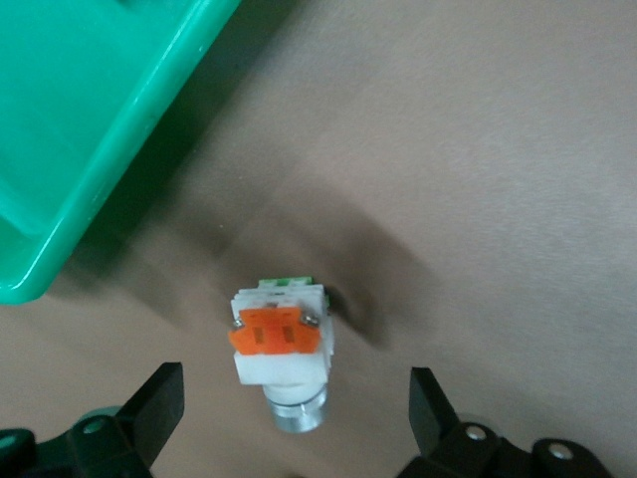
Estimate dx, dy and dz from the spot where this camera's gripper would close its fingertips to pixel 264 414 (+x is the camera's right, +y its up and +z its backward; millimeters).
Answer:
(-19, -26, -33)

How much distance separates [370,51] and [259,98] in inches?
1.72

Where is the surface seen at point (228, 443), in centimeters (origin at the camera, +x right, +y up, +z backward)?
(-5.1, -10.9, -20.8)

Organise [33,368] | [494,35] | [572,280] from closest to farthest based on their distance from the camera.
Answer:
[494,35]
[572,280]
[33,368]

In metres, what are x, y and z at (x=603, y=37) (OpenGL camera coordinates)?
(0.091, 0.067, -0.124)

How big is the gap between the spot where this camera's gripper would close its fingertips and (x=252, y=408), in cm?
4.7

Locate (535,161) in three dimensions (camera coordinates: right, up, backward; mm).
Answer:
(78, 30, -139)

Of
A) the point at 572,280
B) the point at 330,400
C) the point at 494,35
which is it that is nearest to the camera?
the point at 494,35

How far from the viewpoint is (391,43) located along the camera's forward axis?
0.13 metres

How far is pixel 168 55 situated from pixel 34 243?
115mm

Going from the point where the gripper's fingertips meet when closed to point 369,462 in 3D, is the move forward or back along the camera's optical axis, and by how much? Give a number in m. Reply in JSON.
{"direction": "forward", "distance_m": 0.034}

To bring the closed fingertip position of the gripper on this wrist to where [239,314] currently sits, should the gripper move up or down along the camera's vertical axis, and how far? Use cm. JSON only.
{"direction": "up", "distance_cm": 3.5}

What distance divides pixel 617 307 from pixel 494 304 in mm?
47

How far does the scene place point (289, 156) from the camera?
151 millimetres

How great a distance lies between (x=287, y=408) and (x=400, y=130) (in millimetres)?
122

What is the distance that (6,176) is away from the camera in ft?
0.56

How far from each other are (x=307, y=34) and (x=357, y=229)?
0.244 feet

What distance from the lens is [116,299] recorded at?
18.5 centimetres

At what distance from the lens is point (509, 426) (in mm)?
178

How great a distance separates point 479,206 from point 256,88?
0.10m

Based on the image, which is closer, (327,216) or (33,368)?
(327,216)

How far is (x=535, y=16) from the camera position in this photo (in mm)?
125

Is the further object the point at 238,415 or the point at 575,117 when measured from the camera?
the point at 238,415

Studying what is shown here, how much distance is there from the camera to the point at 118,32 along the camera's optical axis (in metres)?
0.14

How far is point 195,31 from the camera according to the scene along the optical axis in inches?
4.53

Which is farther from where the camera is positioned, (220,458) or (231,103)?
(220,458)

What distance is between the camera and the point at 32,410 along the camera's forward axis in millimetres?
220
